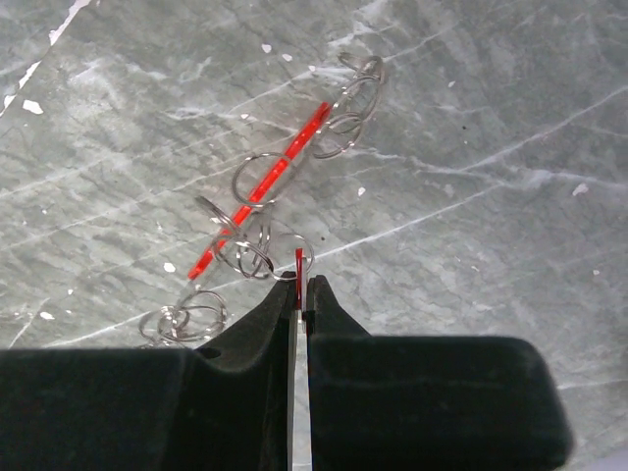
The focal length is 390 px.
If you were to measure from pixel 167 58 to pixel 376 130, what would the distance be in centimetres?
11.2

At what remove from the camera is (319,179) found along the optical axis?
8.85 inches

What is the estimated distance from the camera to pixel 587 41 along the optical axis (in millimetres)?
198

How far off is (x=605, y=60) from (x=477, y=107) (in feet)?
0.231

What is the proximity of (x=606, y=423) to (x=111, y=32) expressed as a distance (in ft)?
1.714

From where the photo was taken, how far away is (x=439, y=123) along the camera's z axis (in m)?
0.214

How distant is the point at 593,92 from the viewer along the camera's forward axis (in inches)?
8.35

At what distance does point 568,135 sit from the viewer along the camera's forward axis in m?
0.224

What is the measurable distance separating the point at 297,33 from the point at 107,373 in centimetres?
18.8

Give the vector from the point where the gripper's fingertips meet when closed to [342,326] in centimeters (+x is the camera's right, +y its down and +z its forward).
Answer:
(0.8, 0.5, -6.0)

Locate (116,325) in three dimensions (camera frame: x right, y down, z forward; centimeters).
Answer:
(-14.3, 6.5, 26.7)

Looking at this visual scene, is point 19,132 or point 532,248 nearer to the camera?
point 19,132

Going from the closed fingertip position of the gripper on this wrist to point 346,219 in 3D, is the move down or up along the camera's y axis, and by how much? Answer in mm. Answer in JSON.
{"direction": "up", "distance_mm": 25}

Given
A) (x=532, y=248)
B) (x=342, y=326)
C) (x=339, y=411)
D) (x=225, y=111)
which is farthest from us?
(x=532, y=248)

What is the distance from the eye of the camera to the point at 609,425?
386mm

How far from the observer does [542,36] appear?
195 mm

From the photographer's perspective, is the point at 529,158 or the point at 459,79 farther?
the point at 529,158

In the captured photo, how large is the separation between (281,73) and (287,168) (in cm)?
5.1

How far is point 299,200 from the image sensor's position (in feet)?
0.758

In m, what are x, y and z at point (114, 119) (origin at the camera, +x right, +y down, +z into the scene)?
(-0.107, -0.059, 0.199)

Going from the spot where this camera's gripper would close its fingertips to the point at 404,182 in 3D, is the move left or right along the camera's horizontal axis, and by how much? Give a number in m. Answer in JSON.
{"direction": "right", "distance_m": 0.053}

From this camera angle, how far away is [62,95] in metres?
0.191

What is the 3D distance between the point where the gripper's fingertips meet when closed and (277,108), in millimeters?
100

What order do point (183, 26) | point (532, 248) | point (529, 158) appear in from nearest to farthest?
point (183, 26) → point (529, 158) → point (532, 248)

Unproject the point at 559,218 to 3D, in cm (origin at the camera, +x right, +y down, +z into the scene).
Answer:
(15.8, -1.0, 25.3)

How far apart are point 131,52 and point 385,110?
130mm

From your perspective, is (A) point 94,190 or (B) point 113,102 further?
(A) point 94,190
